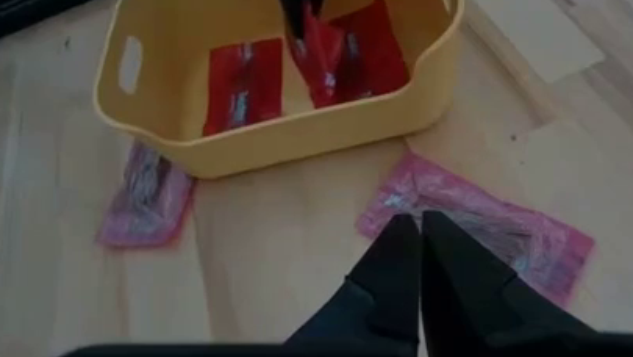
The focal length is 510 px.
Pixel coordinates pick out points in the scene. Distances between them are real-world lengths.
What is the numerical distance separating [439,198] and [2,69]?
1.383 feet

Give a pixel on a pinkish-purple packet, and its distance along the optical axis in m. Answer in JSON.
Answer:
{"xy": [480, 221], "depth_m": 0.261}

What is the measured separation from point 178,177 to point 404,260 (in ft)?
0.908

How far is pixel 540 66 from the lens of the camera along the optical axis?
12.01 inches

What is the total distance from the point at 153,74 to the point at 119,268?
12.3 centimetres

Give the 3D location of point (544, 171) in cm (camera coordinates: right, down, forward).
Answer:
(12.4, -0.4, 26.8)

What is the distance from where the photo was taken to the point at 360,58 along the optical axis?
33.9 centimetres

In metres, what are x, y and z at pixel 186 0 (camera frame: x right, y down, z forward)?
(-0.089, -0.122, 0.350)

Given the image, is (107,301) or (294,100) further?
(294,100)

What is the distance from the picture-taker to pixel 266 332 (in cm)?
27.0

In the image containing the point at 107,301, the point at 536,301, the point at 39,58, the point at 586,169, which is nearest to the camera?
the point at 536,301

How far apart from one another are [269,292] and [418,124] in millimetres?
125

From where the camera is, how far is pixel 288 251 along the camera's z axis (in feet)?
0.954

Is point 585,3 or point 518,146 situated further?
point 585,3

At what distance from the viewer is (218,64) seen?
0.378 meters

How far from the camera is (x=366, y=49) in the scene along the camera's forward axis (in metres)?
0.341

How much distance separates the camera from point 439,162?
29.1cm

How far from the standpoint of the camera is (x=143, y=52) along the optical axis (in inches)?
12.93
